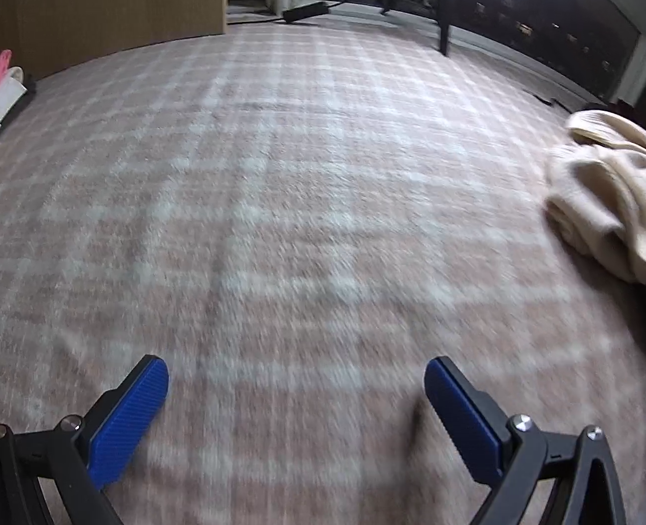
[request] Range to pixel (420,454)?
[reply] About 9.5 cm
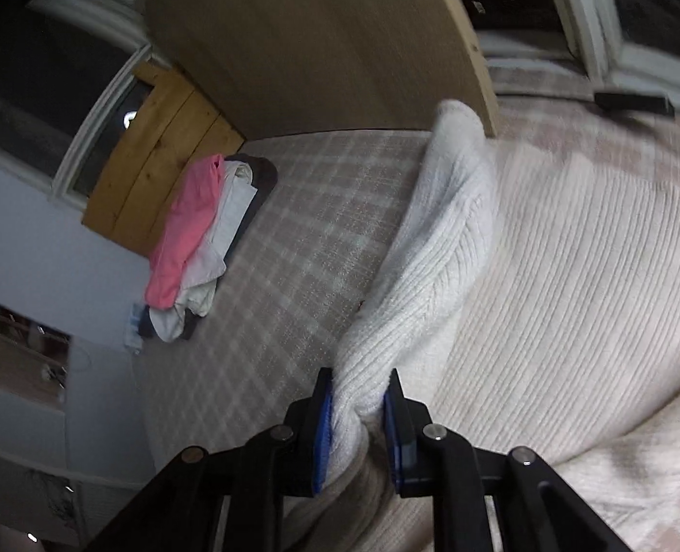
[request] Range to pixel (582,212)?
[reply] About 12.1 cm
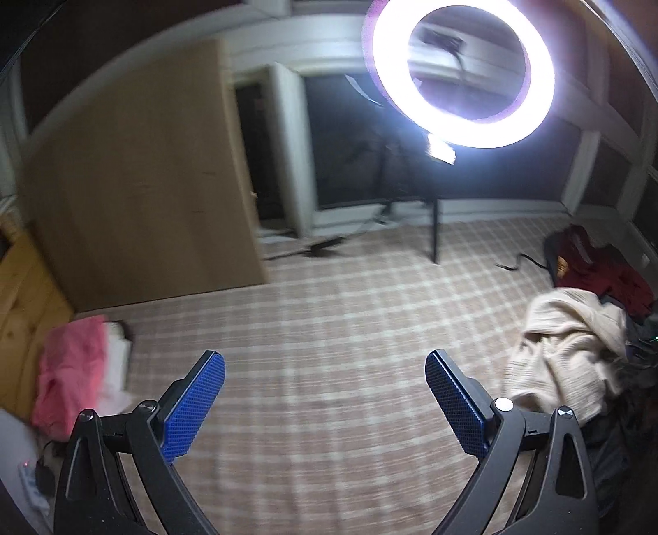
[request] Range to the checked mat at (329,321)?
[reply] About 37.5 cm
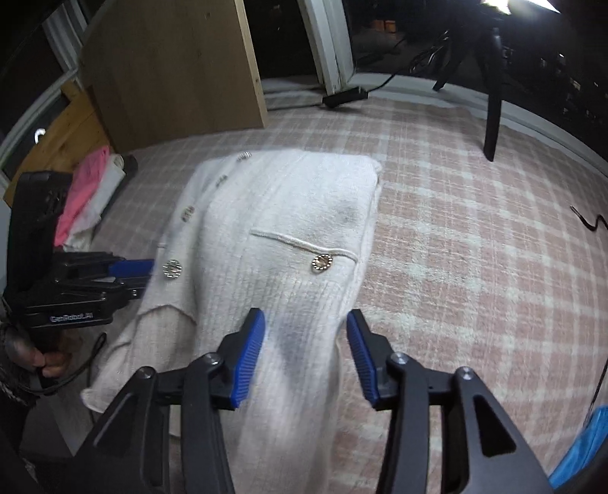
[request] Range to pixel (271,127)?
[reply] About 28.2 cm
